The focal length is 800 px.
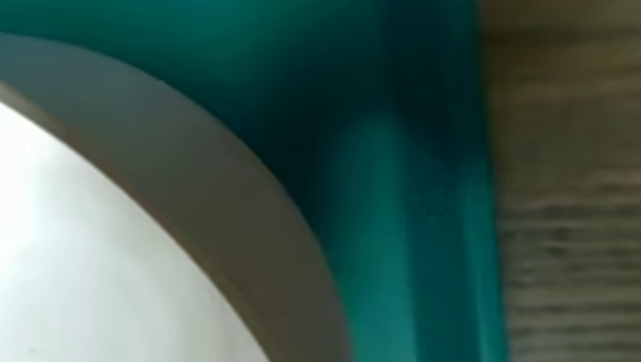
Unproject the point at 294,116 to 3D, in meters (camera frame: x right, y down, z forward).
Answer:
(-0.004, -0.011, 0.141)

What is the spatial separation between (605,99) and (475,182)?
1.03 inches

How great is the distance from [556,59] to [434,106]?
0.072ft

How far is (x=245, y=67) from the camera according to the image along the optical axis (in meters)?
0.139

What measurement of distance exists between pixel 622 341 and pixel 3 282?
111 mm

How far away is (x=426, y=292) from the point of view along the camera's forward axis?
0.146m

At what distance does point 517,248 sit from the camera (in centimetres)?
14.2

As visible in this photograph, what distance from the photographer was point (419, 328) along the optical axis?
0.486ft

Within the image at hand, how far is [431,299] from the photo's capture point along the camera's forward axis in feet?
0.480

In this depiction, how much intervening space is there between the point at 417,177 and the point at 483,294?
25mm

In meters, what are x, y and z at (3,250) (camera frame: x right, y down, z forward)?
(-0.053, 0.012, 0.135)

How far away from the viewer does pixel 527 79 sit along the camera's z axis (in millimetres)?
135

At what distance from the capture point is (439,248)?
144mm

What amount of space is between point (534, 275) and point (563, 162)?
0.070ft

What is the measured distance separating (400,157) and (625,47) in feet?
0.138

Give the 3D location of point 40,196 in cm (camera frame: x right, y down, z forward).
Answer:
(-4.5, 0.3, 13.0)

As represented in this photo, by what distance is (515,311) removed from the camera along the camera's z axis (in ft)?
0.477

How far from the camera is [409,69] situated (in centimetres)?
13.6
